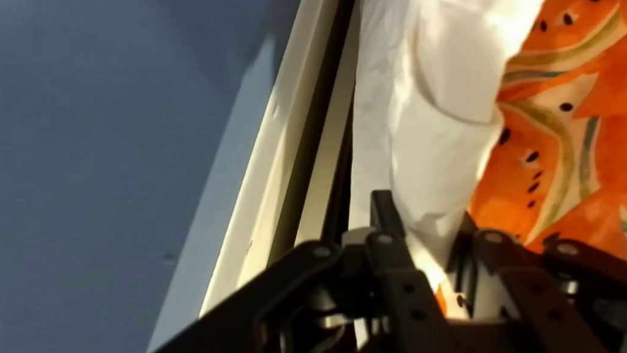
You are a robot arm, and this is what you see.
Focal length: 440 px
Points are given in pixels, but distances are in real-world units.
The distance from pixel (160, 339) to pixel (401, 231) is 9 centimetres.
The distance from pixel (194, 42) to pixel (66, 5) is 6 centimetres.
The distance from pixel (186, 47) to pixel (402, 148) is 10 centimetres.
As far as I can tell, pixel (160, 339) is 16 centimetres from the camera.
